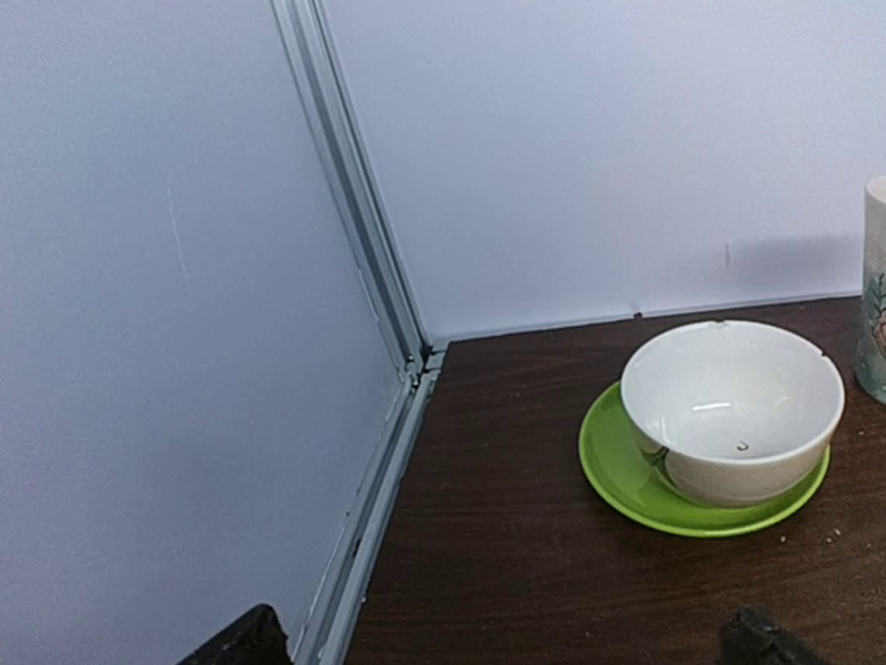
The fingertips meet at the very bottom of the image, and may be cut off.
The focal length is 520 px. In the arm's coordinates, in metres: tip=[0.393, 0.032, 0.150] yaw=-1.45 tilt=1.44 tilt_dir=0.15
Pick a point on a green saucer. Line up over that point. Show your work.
Green saucer: pixel (620, 474)
Where the gripper would land: below the picture
Offset right in the picture ~ 0.042 m
Offset up in the picture ~ 0.162 m
Picture right, in the arm's axes = (cos(yaw), sin(yaw)) = (cos(-1.45), sin(-1.45)) = (0.121, -0.993)
Picture up, in the arm's axes = (-sin(yaw), cos(yaw)) = (0.993, 0.121)
Move = offset right * picture right + offset up * picture up = 0.042 * (0.121, -0.993) + 0.162 * (0.993, 0.121) = (0.166, -0.022) m
Target = tip + move = (0.393, 0.032) + (0.166, -0.022) = (0.559, 0.010) m
Distance to move = sqrt(0.166**2 + (-0.022)**2) = 0.167 m
Lined up already (within 0.02 m)? 0.167 >= 0.02, so no
